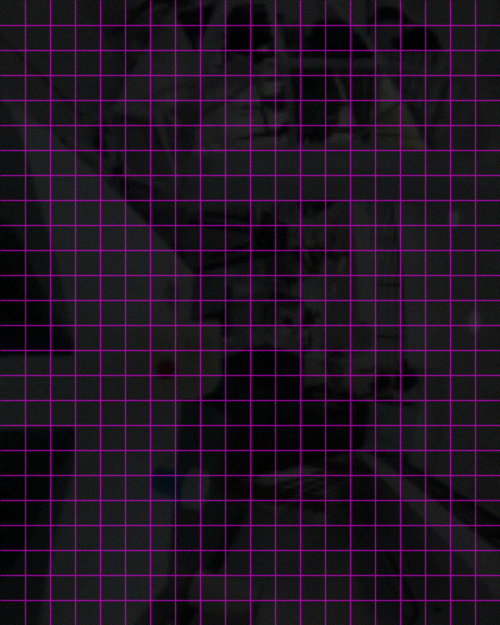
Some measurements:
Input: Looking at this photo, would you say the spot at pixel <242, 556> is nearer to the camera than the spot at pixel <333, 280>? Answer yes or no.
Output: Yes.
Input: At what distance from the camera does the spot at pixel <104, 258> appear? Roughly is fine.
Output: That's 0.3 meters.
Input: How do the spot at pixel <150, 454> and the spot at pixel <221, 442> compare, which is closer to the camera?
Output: The spot at pixel <150, 454> is nearer.
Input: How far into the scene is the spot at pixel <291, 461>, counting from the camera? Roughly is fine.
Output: Approximately 3.5 meters.
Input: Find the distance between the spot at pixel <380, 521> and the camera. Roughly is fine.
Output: The camera is 3.0 meters from the spot at pixel <380, 521>.
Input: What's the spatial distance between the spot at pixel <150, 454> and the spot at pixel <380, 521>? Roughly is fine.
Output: Around 4.5 meters, point to point.
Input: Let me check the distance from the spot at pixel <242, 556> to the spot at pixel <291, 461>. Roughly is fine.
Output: My estimate is 1.6 meters.
